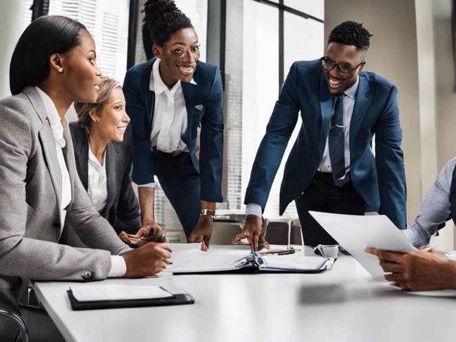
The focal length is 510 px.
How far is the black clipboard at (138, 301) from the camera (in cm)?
96.1
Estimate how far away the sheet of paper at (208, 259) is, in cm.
169.6
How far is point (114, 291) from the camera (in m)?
1.035
